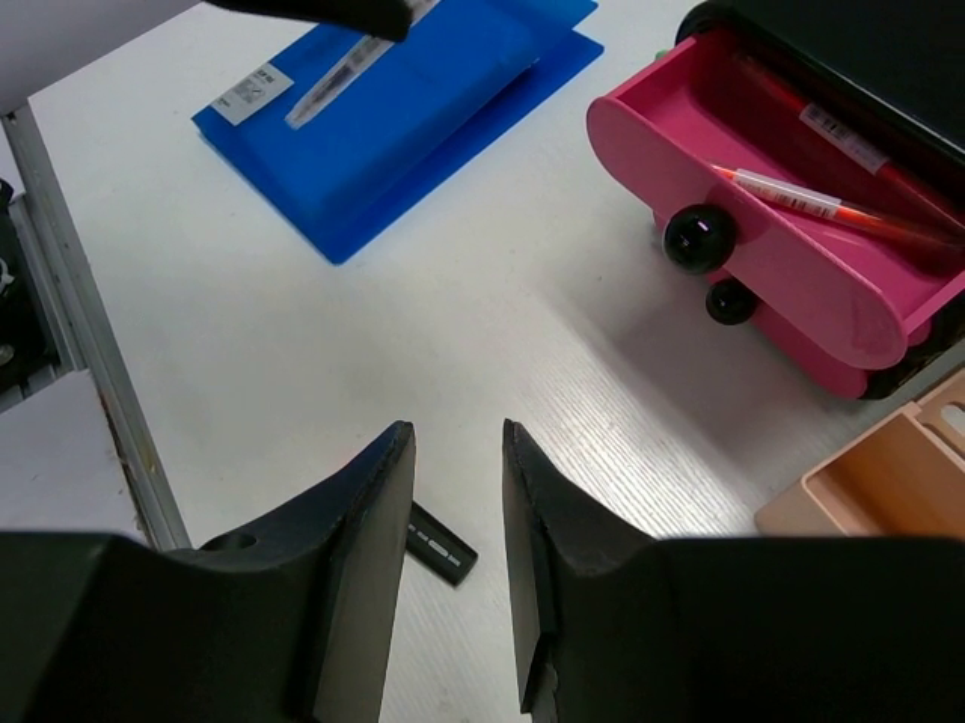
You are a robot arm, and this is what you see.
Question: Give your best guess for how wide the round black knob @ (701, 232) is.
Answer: About 2.9 cm, judging by the image.

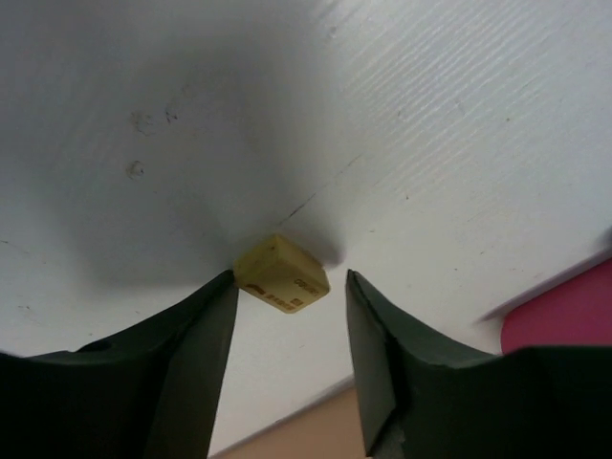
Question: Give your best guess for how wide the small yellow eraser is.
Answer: About 2.4 cm, judging by the image.

